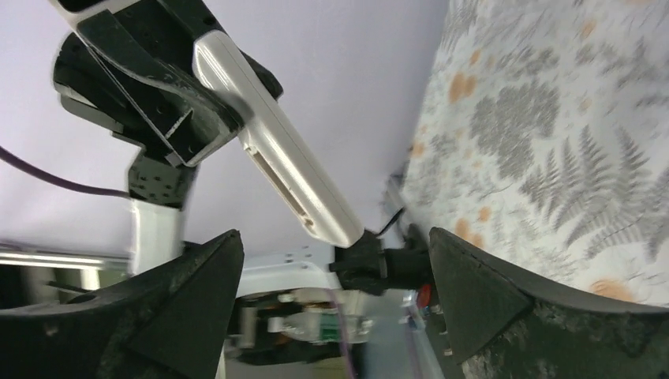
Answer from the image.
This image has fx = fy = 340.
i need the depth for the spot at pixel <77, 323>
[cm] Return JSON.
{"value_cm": 5.4}
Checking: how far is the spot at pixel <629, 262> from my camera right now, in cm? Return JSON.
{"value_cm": 22.7}
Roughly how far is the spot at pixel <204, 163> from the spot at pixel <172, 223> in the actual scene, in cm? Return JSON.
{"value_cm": 37.8}
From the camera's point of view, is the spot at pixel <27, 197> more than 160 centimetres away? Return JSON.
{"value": false}
